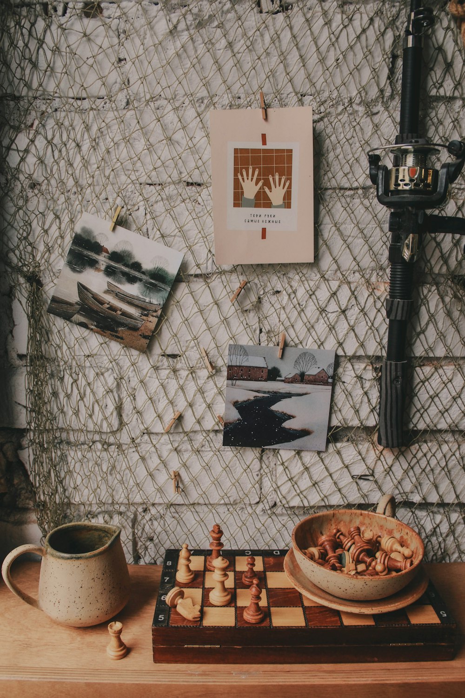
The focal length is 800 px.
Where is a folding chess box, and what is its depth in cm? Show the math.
Pixel: (290, 622)
Edges: (156, 610), (455, 637)
Span in the image = sqrt((455 - 156)^2 + (637 - 610)^2) = 300 px
Real span ≈ 34.3 cm
Distance = focal length * real span / span in the image = 800 * 34.3 / 300 = 91.5 cm
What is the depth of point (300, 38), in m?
0.98
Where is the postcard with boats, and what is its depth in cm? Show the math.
Pixel: (114, 282)
Edges: (76, 224), (152, 333)
Span in the image = sqrt((152 - 76)^2 + (333 - 224)^2) = 133 px
Real span ≈ 17.0 cm
Distance = focal length * real span / span in the image = 800 * 17.0 / 133 = 102.3 cm
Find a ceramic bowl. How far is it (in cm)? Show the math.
Pixel: (346, 580)
Edges: (292, 541), (419, 565)
Span in the image = sqrt((419 - 292)^2 + (565 - 541)^2) = 129 px
Real span ≈ 15.4 cm
Distance = focal length * real span / span in the image = 800 * 15.4 / 129 = 95.5 cm
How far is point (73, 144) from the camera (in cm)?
100.9
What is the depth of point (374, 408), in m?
1.06
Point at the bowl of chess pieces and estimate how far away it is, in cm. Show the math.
Pixel: (357, 552)
Edges: (292, 545), (421, 556)
Span in the image = sqrt((421 - 292)^2 + (556 - 545)^2) = 129 px
Real span ≈ 15.6 cm
Distance = focal length * real span / span in the image = 800 * 15.6 / 129 = 96.7 cm
